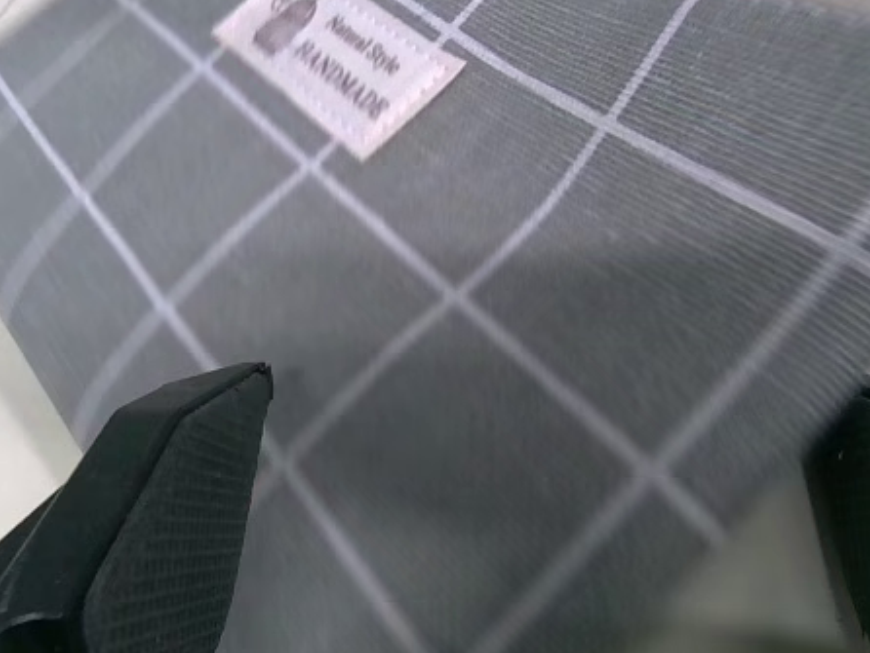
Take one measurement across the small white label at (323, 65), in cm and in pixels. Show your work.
Real size ≈ 2.3 cm
Opposite edges: (294, 101), (375, 4)
Size in the image = √((375 - 294)² + (101 - 4)²) = 126 px
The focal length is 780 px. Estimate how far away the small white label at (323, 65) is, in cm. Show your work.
Depth = focal length × real size / size in the image = 780 × 2.3 / 126 = 14.2 cm
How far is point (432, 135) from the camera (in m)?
0.119
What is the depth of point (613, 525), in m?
0.082
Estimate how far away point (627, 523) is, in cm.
8.2
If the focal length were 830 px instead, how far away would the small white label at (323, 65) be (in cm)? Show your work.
Depth = focal length × real size / size in the image = 830 × 2.3 / 126 = 15.2 cm
